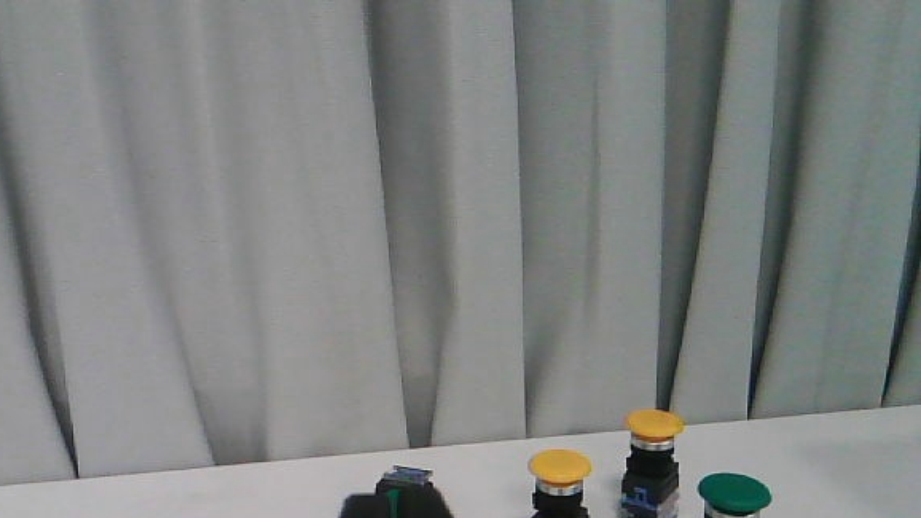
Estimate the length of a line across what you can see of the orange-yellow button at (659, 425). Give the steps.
Real size ≈ 3.7 cm
Opposite edges: (627, 425), (684, 425)
Size in pixels = 684 - 627 = 57 px
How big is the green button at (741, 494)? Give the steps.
Real size ≈ 3.7 cm
Opposite edges: (700, 494), (770, 494)
Size in pixels = 770 - 700 = 70 px
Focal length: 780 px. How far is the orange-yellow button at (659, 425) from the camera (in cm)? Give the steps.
Distance from the camera = focal length × real size / size in pixels = 780 × 3.7 / 57 = 50.6 cm
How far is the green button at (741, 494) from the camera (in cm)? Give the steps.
Distance from the camera = focal length × real size / size in pixels = 780 × 3.7 / 70 = 41.2 cm
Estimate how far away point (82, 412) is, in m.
0.64
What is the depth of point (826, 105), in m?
0.60
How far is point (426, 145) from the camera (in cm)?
59.4
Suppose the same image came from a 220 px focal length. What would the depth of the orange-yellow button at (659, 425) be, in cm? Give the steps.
Distance from the camera = focal length × real size / size in pixels = 220 × 3.7 / 57 = 14.3 cm
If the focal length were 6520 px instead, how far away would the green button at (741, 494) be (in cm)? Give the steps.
Distance from the camera = focal length × real size / size in pixels = 6520 × 3.7 / 70 = 344.6 cm
